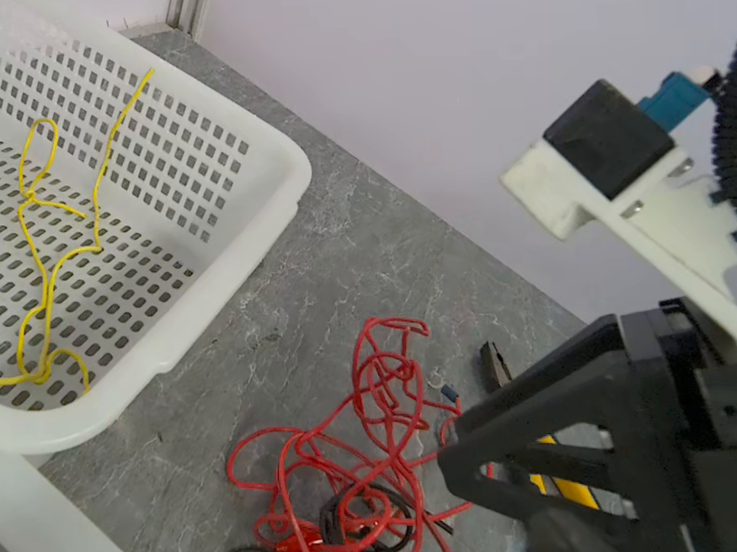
[request] From the viewpoint of this shot, is the surface at x=406, y=395 under 0.2 m away? Return a boolean.
[reply] False
[request] From the viewpoint of this shot, is the surface at x=136, y=219 under 0.98 m away? Return a boolean.
[reply] True
[request] From the viewpoint of this shot, is the surface at x=8, y=429 under 0.27 m away? Return a boolean.
[reply] True
[request] From the viewpoint of this shot, is the surface at x=309, y=281 under 1 m away? Return a boolean.
[reply] True
